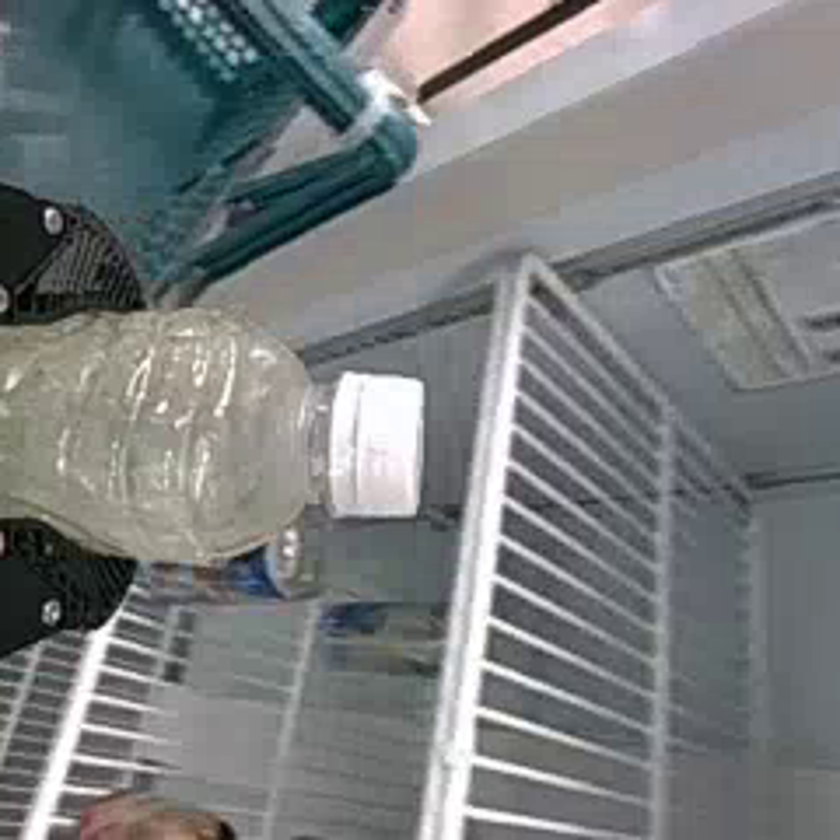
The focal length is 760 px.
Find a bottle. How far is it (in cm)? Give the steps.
Pixel: (141, 428)
Endpoints: (87, 316), (87, 547)
Span in the image = 547 - 316 = 231 px
Actual span ~ 4.7 cm
Distance = focal length * actual span / span in the image = 760 * 4.7 / 231 = 15.5 cm
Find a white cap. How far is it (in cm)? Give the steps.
Pixel: (376, 425)
Endpoints: (376, 376), (376, 516)
Span in the image = 516 - 376 = 140 px
Actual span ~ 3.0 cm
Distance = focal length * actual span / span in the image = 760 * 3.0 / 140 = 16.3 cm
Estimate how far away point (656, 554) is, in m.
0.421
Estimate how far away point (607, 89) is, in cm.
28.6
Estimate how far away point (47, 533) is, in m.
0.155
